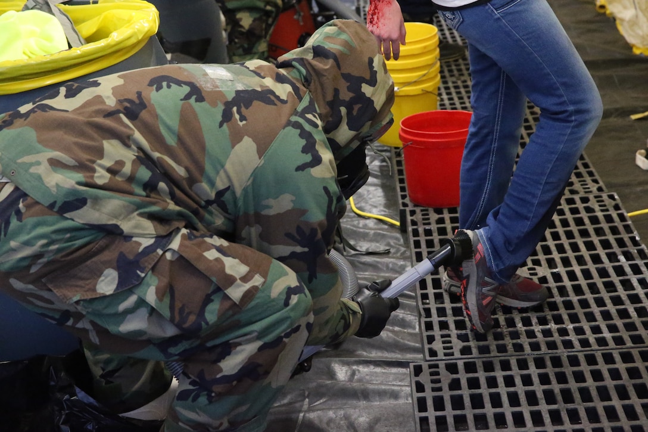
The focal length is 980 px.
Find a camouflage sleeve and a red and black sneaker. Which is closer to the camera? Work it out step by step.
Camouflage sleeve: pixel (301, 218), depth ≈ 192.3 cm
Red and black sneaker: pixel (507, 291), depth ≈ 248.4 cm
Compare the depths: 192.3 < 248.4
Closer: camouflage sleeve
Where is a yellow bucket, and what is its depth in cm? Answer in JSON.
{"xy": [411, 106], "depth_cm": 331.3}
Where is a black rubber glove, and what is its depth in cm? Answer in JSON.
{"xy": [374, 308], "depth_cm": 226.9}
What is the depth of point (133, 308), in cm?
185.1
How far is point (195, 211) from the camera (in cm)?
191.8
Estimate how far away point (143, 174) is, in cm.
183.1
